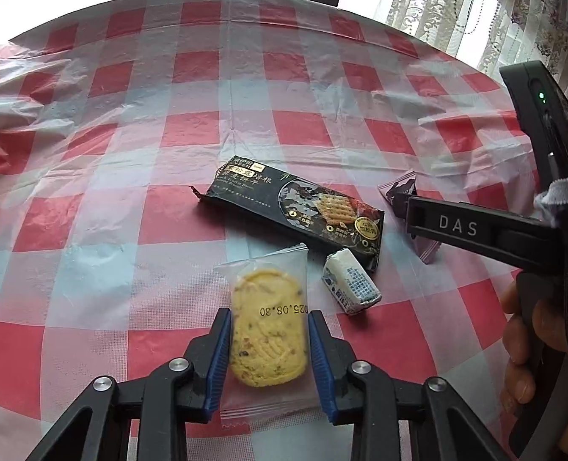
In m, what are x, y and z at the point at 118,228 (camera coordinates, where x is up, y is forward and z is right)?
(0.003, 0.147, -0.108)

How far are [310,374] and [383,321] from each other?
56 millimetres

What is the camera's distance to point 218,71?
26.7 cm

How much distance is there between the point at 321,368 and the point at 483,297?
0.589 ft

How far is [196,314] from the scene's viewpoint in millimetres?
123

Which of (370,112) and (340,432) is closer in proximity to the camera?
(340,432)

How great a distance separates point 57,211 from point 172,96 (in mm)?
178

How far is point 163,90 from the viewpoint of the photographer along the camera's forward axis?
0.248 meters

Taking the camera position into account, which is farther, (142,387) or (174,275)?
(174,275)

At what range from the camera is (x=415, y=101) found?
30.8 centimetres

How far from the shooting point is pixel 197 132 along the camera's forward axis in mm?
229

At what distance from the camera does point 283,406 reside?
101 mm

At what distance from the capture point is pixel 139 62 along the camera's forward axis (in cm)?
24.6

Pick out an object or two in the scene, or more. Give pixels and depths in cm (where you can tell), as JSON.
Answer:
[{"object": "small white wrapped candy", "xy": [351, 289], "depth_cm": 12.8}, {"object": "lace curtain", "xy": [464, 8]}, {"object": "long black cracker pack", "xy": [294, 207], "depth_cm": 16.6}, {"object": "clear wrapper", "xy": [269, 338]}]

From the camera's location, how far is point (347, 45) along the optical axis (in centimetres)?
31.8

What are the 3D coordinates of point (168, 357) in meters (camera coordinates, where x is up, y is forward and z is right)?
(-0.060, 0.105, -0.055)

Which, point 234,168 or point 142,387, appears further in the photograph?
point 234,168

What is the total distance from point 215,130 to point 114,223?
0.440ft
